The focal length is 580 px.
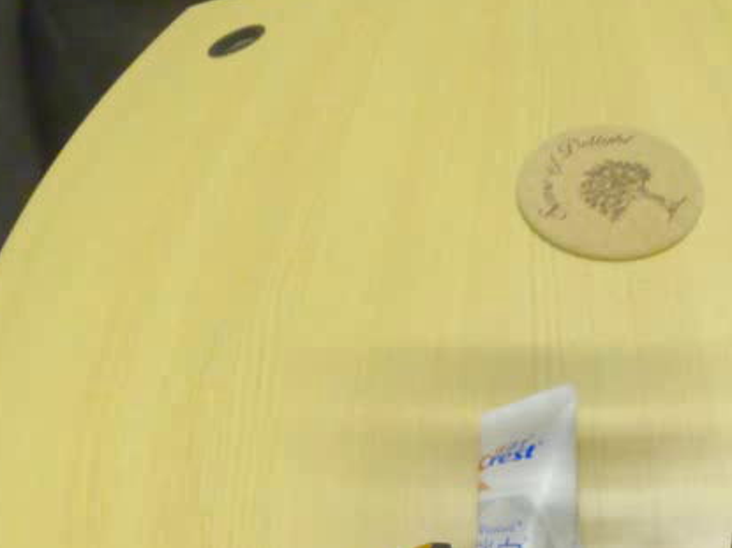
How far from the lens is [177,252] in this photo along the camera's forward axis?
353mm

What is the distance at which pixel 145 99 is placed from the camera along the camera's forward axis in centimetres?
53.0

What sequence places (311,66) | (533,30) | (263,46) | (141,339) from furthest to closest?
(263,46) → (311,66) → (533,30) → (141,339)

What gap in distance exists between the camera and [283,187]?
359 mm

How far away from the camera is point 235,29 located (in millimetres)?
573

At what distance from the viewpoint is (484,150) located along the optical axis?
33.1 centimetres

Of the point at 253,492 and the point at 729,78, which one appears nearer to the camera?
the point at 253,492

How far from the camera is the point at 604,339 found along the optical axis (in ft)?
0.751

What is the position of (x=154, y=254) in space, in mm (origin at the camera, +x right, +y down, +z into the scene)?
(-145, -17, 361)

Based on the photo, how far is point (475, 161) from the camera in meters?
0.326

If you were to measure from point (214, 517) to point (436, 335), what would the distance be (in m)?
0.145

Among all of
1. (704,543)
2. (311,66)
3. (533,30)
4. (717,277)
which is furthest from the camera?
(311,66)

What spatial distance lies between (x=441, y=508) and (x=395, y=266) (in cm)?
13.7

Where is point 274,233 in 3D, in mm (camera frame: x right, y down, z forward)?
(-56, -27, 334)

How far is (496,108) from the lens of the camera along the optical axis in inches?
14.04

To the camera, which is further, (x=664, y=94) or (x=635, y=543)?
(x=664, y=94)

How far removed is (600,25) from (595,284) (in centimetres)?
29.9

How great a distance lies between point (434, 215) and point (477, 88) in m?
0.138

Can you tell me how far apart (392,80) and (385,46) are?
0.214 feet

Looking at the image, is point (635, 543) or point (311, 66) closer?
point (635, 543)

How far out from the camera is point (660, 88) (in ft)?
1.080

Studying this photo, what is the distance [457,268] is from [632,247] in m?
0.088

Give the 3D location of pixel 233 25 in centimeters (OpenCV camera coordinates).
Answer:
(-17.9, -31.3, 58.4)
